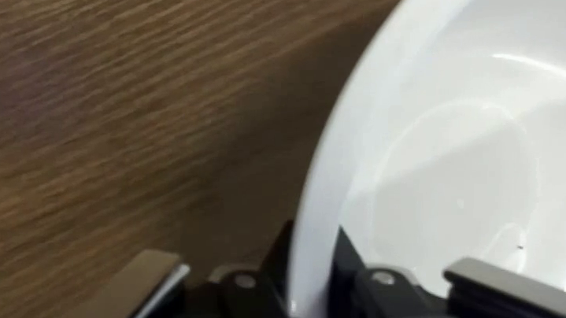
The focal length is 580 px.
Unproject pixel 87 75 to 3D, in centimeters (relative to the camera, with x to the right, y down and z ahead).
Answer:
(-5.8, -2.5, 16.7)

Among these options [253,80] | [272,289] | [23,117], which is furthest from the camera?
[253,80]

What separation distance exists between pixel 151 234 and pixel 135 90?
0.046 metres

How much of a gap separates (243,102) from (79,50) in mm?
53

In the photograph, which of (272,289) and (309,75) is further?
(309,75)

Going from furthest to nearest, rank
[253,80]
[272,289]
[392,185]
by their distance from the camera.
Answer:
[392,185]
[253,80]
[272,289]

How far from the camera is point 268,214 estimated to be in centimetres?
19.7

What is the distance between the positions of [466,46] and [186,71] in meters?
0.096

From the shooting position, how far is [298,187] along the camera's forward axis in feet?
0.657

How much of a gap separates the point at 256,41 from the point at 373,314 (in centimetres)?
10.0

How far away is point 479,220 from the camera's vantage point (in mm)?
236

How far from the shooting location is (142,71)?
0.174 metres

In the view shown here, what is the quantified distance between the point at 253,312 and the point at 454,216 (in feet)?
0.459

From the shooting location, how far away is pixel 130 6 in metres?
0.170

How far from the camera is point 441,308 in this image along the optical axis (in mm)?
127

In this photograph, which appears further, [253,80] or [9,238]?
[253,80]

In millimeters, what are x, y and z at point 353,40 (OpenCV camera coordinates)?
(23, -39, 200)

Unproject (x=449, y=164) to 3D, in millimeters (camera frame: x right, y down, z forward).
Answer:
(62, 3, 227)

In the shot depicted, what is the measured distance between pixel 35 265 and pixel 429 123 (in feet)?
0.478

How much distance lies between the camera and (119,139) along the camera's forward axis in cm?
17.4

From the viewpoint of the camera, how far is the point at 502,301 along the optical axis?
0.123 meters

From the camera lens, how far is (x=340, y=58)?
0.200m

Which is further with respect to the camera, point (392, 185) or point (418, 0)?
point (392, 185)
